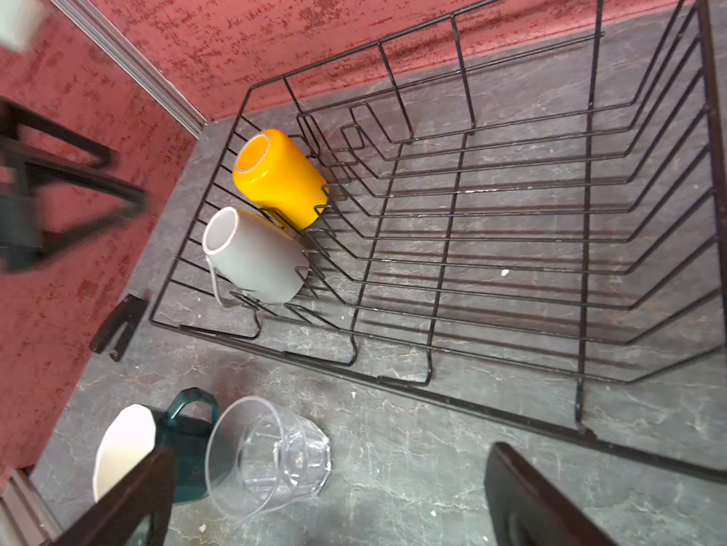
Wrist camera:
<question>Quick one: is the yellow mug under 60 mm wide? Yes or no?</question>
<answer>no</answer>
